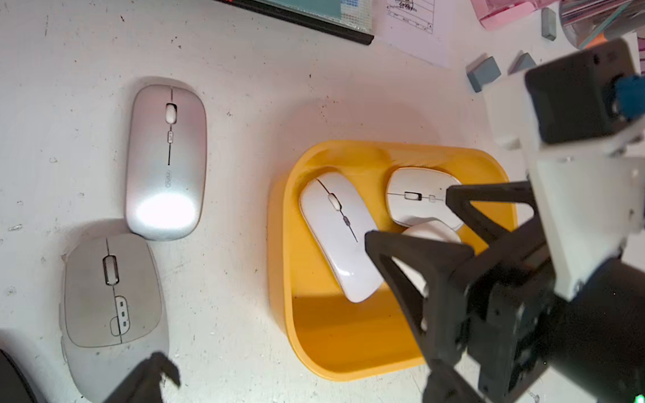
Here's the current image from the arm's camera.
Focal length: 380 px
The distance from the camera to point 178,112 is 11.0 in.
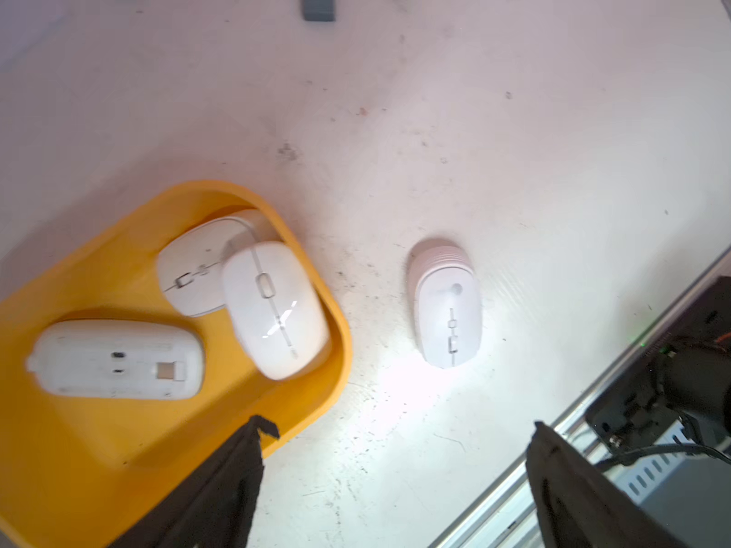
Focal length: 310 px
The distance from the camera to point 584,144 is 9.9 in.
